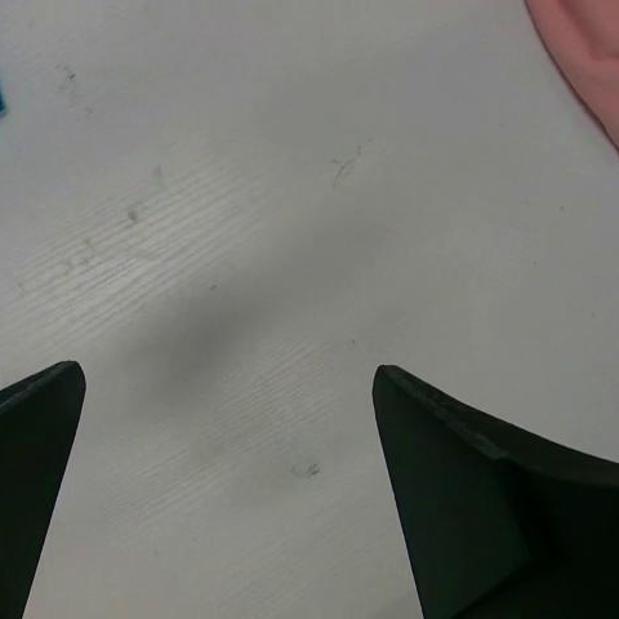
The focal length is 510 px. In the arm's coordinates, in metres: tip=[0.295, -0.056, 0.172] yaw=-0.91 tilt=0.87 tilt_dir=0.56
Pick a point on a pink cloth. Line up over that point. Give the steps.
Pink cloth: at (605, 44)
Going straight down, the gripper lands at: (208, 342)
Offset right in the picture ≈ 0.229 m
Offset up in the picture ≈ 0.174 m
Picture right, in the arm's axes = (cos(yaw), sin(yaw)) = (cos(-0.91), sin(-0.91)) = (0.614, -0.790)
Picture up, in the arm's axes = (-sin(yaw), cos(yaw)) = (0.790, 0.614)
Move = offset right × picture right + offset up × picture up = 0.229 × (0.614, -0.790) + 0.174 × (0.790, 0.614) = (0.278, -0.074) m
Target = tip + move = (0.295, -0.056) + (0.278, -0.074) = (0.573, -0.130) m
Distance to move = √(0.278² + (-0.074)²) = 0.288 m
Lined up already (within 0.02 m)? 0.288 ≥ 0.02, so no
